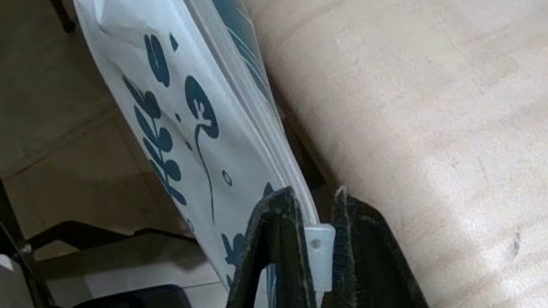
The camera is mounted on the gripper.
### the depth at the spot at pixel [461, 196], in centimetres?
The spot at pixel [461, 196] sits about 28.2 cm away.

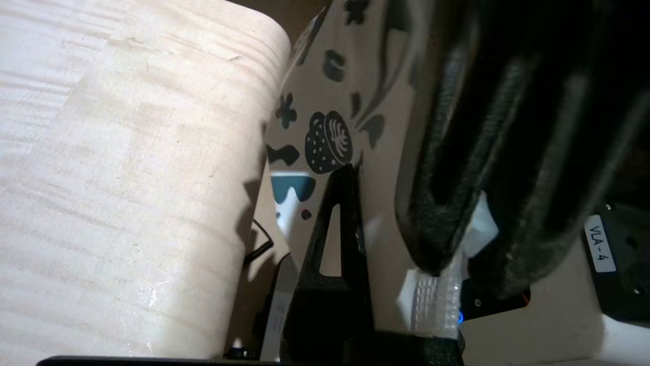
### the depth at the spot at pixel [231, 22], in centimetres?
The spot at pixel [231, 22] sits about 29.3 cm away.

